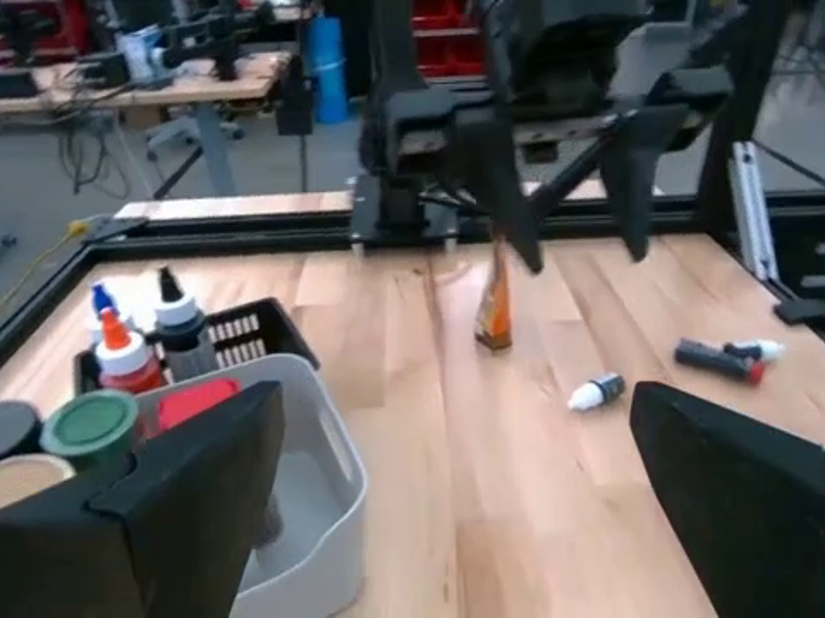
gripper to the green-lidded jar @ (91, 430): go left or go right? left
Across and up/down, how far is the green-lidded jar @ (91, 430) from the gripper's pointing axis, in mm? 162 left / 85 down
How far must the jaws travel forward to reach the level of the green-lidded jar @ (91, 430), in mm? 129
